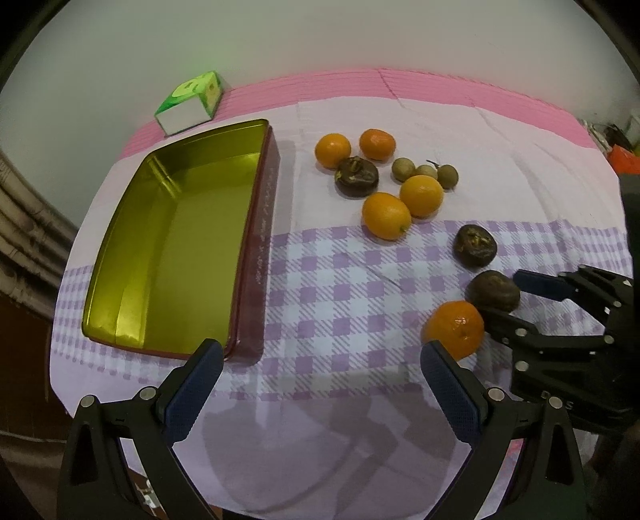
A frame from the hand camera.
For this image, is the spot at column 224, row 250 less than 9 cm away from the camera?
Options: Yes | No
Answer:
No
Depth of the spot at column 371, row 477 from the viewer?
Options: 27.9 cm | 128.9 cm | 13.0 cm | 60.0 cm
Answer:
13.0 cm
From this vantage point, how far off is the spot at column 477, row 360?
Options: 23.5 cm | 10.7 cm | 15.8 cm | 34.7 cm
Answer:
15.8 cm
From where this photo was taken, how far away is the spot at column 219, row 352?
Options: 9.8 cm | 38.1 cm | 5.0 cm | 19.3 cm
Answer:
9.8 cm
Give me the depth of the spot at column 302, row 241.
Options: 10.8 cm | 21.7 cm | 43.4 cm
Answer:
21.7 cm
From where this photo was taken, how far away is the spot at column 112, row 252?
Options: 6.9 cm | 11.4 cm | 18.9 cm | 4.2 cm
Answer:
18.9 cm
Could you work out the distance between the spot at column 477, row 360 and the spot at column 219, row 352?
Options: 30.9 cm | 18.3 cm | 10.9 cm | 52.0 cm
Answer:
18.3 cm
